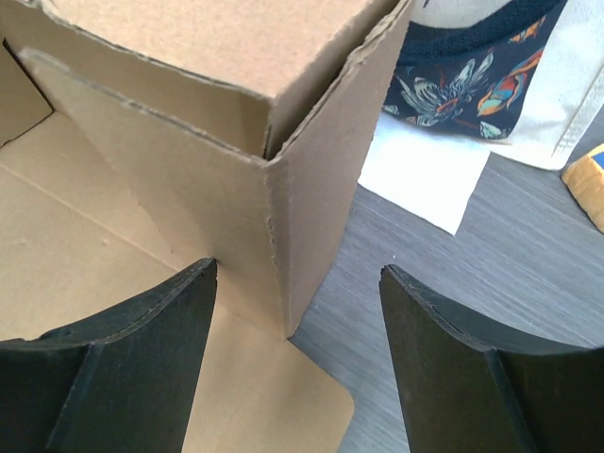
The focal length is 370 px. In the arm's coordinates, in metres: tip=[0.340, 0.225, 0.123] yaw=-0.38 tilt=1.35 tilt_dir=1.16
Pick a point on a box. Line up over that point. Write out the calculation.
Box: at (233, 115)
Spot straight below the gripper: (296, 270)
Offset right in the image ~ -0.020 m
Offset up in the image ~ -0.003 m
Image right, in the arm's axes = (cos(yaw), sin(yaw)) = (cos(-0.38), sin(-0.38)) = (0.929, -0.371)
Image up, in the arm's axes = (-sin(yaw), cos(yaw)) = (0.371, 0.929)
Move = offset right * image right + offset up * image up = -0.020 * (0.929, -0.371) + (-0.003) * (0.371, 0.929) = (-0.020, 0.005) m
Target = tip + move = (0.340, 0.225) + (-0.020, 0.005) = (0.320, 0.230) m
Distance to move = sqrt((-0.020)**2 + 0.005**2) = 0.021 m
Lined up before the move (within 0.02 m)? 0.021 >= 0.02, so no
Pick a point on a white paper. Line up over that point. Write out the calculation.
White paper: at (427, 172)
Spot straight below the gripper: (296, 270)
Offset right in the image ~ 0.117 m
Offset up in the image ~ 0.128 m
Image right, in the arm's axes = (cos(yaw), sin(yaw)) = (cos(-0.38), sin(-0.38)) = (0.929, -0.371)
Image up, in the arm's axes = (-sin(yaw), cos(yaw)) = (0.371, 0.929)
Move = offset right * image right + offset up * image up = 0.117 * (0.929, -0.371) + 0.128 * (0.371, 0.929) = (0.156, 0.076) m
Target = tip + move = (0.340, 0.225) + (0.156, 0.076) = (0.496, 0.301) m
Distance to move = sqrt(0.156**2 + 0.076**2) = 0.174 m
Lined up before the move (within 0.02 m)? 0.174 >= 0.02, so no
